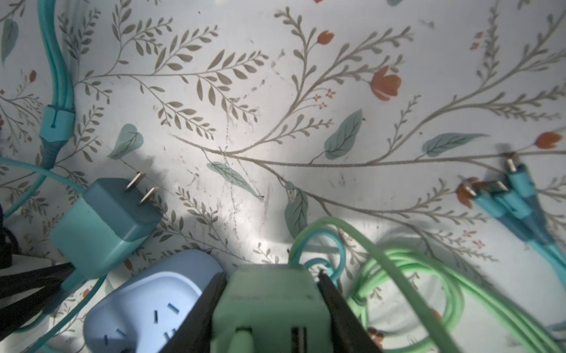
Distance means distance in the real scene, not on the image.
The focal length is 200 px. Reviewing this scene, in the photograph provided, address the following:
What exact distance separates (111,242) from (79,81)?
113 mm

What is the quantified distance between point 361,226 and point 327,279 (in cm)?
4.9

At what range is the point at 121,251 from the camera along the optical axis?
0.396 ft

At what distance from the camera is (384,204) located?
11.9 cm

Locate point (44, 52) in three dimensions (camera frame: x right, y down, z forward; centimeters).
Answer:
(-16.8, -8.2, 14.5)

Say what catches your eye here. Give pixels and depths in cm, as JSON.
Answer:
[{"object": "socket", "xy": [137, 308], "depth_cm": 11.9}, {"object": "pale green plug", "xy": [268, 308], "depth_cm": 6.6}]

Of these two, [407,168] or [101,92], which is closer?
[407,168]

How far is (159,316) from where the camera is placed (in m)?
0.116

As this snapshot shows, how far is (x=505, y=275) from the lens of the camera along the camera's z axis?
11.3 cm

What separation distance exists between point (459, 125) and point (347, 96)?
62 mm

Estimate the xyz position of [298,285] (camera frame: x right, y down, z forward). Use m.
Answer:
(0.010, 0.042, 0.079)

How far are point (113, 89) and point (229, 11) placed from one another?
0.312ft

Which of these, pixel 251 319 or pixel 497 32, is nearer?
pixel 251 319

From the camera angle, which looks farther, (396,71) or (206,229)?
(206,229)

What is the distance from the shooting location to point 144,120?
0.454ft

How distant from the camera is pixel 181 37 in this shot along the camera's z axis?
12.8cm

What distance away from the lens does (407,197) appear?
0.117 m

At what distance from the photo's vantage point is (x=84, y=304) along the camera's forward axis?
15.5 centimetres
